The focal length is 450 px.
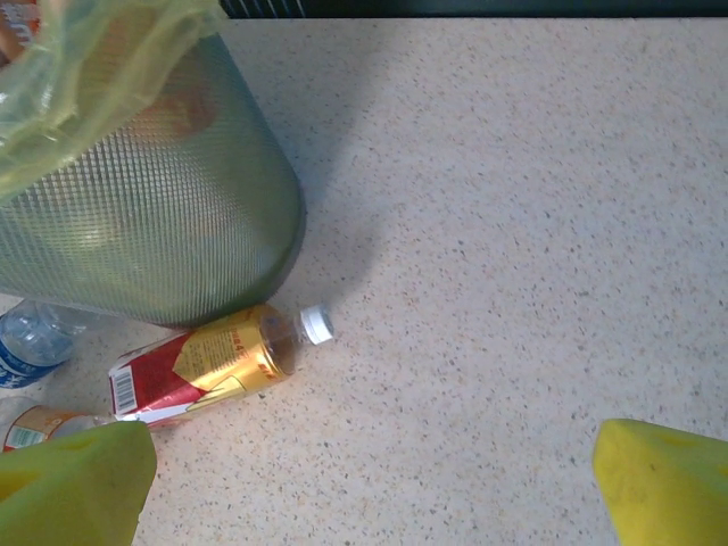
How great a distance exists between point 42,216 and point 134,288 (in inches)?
3.55

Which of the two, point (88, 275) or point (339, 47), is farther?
point (339, 47)

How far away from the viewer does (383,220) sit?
41.7cm

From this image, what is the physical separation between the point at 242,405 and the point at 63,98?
0.964 feet

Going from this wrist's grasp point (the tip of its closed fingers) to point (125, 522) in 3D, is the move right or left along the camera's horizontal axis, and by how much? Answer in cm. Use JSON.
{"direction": "left", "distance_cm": 4.7}

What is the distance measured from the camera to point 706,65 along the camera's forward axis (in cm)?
39.5

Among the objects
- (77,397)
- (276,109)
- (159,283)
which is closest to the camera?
(159,283)

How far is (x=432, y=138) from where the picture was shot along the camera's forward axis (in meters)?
0.43

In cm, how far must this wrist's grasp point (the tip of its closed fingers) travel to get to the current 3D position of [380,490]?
28.6

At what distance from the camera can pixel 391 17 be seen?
0.49 meters

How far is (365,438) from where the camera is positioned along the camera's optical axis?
361 mm

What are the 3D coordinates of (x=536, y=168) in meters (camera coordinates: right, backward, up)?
(0.154, -0.400, 0.098)

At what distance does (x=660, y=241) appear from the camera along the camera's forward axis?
358mm

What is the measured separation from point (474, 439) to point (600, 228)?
20.3 centimetres

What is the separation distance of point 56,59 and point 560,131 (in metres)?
0.39

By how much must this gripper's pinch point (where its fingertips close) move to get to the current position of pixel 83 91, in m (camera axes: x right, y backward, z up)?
(-0.108, -0.073, 0.105)

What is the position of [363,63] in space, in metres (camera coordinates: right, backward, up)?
(-0.002, -0.479, 0.232)

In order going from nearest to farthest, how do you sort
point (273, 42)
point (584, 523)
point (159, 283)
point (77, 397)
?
point (159, 283) → point (584, 523) → point (77, 397) → point (273, 42)

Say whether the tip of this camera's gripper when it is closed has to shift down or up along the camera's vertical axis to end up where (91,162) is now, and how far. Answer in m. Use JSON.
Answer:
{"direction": "up", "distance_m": 0.086}

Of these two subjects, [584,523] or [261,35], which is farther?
[261,35]

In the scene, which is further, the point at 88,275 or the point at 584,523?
the point at 584,523

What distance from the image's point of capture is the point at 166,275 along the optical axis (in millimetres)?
281

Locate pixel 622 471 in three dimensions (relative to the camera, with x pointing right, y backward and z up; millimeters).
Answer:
(49, -84, -37)

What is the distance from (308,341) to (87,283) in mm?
163

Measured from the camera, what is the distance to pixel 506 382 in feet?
1.15

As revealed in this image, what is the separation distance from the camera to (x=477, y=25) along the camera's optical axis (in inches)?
18.19

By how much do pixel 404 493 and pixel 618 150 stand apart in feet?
1.12
